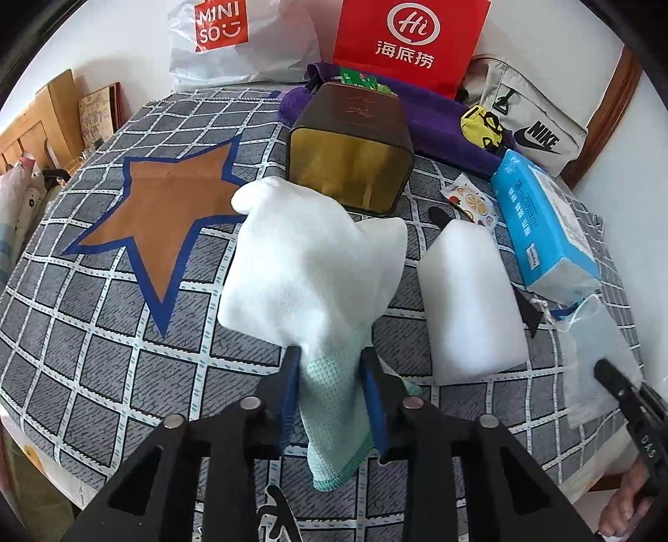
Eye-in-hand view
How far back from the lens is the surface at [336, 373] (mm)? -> Approximately 103 mm.
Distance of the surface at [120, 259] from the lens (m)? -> Looks like 0.132 m.
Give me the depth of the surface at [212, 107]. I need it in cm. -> Maybe 24.5 cm.
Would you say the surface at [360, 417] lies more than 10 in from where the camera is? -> Nope.
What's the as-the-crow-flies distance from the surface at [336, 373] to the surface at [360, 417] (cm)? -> ~2.6 cm
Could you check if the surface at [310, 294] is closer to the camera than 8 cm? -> Nope.
